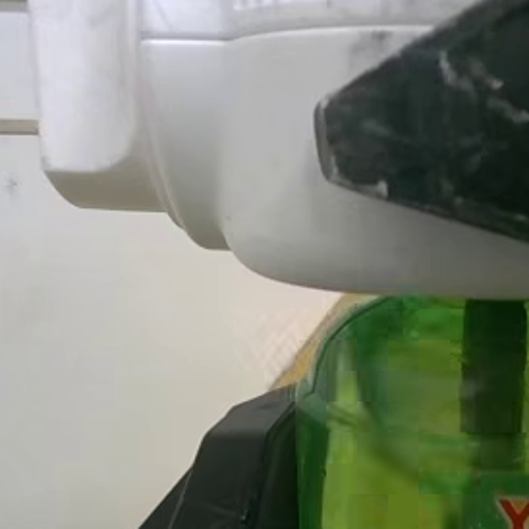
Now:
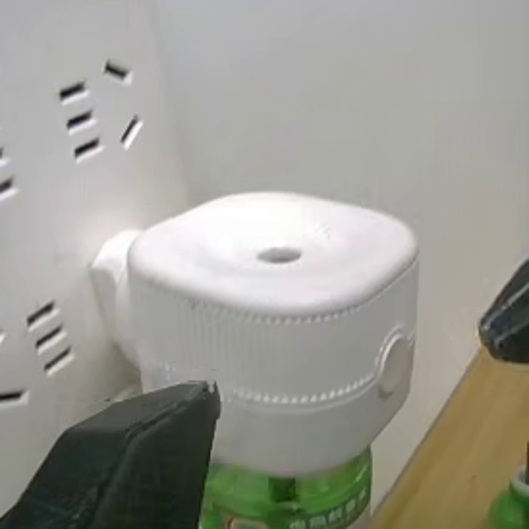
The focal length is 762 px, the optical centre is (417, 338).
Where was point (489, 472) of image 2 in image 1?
hidden
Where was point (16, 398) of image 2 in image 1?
out of view
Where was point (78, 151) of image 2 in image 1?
out of view
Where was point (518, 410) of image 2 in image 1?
hidden
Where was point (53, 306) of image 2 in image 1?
out of view
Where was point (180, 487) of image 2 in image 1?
on the gripper
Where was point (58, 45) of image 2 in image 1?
out of view
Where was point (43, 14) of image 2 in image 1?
out of view
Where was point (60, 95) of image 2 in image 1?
out of view
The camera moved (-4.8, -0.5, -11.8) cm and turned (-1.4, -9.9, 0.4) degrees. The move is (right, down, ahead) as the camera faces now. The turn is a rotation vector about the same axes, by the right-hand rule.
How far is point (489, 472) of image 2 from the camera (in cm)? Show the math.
In image 1: hidden, so can't triangulate
Depth ≈ 44.5 cm
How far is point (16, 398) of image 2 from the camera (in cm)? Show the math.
In image 1: out of view, so can't triangulate
Depth ≈ 15.7 cm
